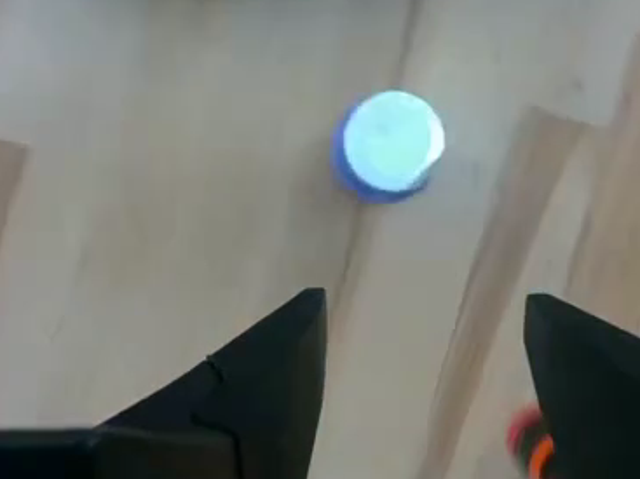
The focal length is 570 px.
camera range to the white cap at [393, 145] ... 147 millimetres
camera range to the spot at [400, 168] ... 147 millimetres
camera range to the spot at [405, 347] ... 250 millimetres
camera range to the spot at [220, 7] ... 241 millimetres
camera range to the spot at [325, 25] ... 241 millimetres
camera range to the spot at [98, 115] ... 245 millimetres
